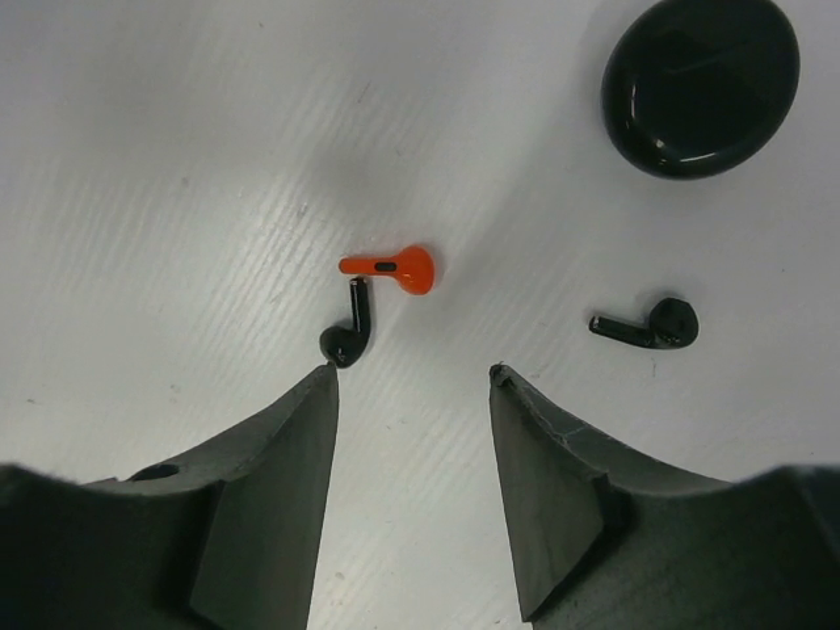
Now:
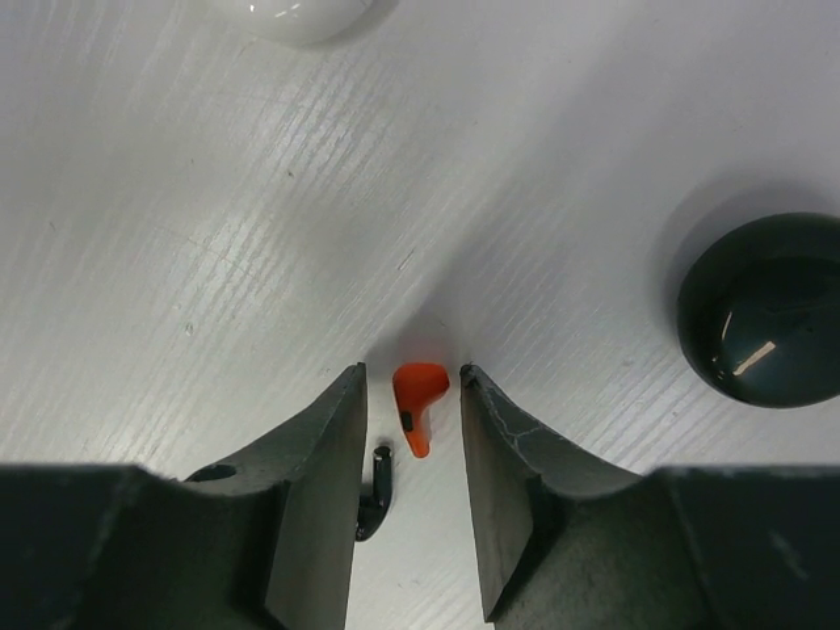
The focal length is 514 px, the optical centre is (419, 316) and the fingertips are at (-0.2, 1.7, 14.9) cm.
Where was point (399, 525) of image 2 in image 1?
[382, 359]
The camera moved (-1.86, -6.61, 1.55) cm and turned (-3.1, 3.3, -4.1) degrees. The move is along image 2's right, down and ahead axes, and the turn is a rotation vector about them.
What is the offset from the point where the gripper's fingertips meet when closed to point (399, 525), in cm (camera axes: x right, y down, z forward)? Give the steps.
Match in image 1: (382, 359)
Lens distortion: small
With the camera's turn undone = (382, 359) rotated by (3.1, -3.3, 4.1) degrees = (350, 327)
Parallax in y = 327 - 525 = -198 px
Pixels from centre = 327 - 316 = 11 px
Depth = (focal length * move down - pixels from centre * move ahead) / parallax = (514 * (-6.61) - 11 * 1.55) / (-198) = (-3397.54 - 17.05) / (-198) = -3414.59 / (-198) = 17.2 cm
Right of the camera = (x - centre x) * depth / focal length = (399 - 419) * 17.2 / 514 = -0.7 cm
Down from the camera = (y - centre y) * depth / focal length = (525 - 316) * 17.2 / 514 = 7.0 cm
From the fingertips = (right, down, depth) - fingertips = (-0.7, 7.0, 17.2) - (-0.2, 1.7, 14.9) = (-0.5, 5.3, 2.3) cm
Between the fingers? no
